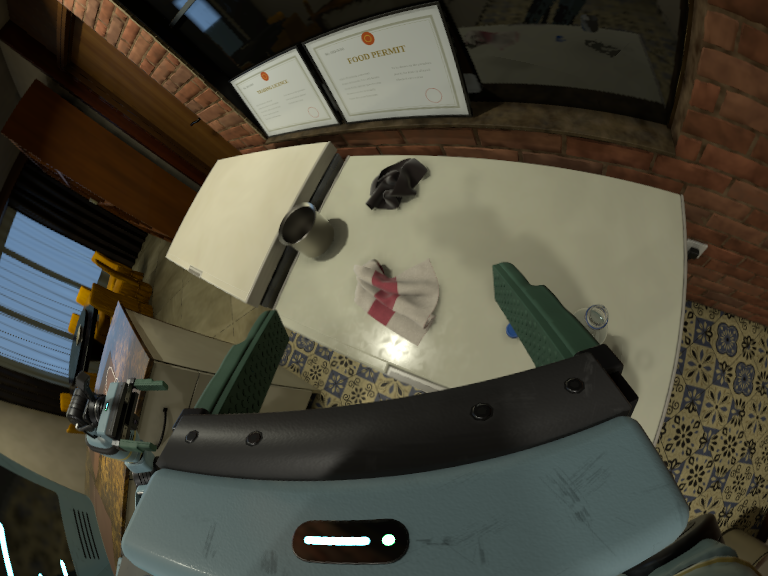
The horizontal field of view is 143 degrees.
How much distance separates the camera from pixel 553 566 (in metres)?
0.024

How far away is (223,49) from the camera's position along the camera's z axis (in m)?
0.730

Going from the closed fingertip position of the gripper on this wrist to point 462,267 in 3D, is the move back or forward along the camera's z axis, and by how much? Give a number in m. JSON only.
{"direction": "forward", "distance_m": 0.488}

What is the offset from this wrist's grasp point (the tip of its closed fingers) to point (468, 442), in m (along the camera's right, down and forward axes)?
(0.015, 0.020, -0.103)

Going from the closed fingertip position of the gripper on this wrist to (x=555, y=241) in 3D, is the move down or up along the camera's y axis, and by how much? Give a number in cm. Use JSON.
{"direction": "up", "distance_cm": 10.5}

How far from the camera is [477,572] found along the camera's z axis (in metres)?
0.027

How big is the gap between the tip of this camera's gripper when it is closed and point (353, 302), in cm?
58.7

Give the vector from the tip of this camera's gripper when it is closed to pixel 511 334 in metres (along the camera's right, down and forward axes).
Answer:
(0.238, 0.079, 0.383)

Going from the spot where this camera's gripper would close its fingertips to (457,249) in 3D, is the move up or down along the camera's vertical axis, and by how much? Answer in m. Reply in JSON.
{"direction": "up", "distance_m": 0.093}

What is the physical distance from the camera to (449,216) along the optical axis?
0.699 metres

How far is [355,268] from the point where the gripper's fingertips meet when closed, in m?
0.547

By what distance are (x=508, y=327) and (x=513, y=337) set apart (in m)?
0.021

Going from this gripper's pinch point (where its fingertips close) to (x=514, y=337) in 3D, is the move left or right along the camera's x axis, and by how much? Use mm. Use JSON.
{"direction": "right", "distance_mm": 243}

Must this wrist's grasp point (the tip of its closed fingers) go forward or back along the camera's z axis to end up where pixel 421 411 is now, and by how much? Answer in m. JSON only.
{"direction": "back", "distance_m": 0.093}

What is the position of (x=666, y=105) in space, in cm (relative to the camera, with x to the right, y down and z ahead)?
(63.3, -40.9, 38.7)

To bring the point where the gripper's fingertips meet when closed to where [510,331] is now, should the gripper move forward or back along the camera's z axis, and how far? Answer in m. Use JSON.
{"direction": "forward", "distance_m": 0.386}

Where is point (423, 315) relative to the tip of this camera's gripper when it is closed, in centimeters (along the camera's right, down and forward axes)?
(8.1, 4.8, 47.3)

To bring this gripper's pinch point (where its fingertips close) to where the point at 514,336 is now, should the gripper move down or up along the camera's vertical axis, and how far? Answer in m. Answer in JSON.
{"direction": "down", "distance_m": 0.082}
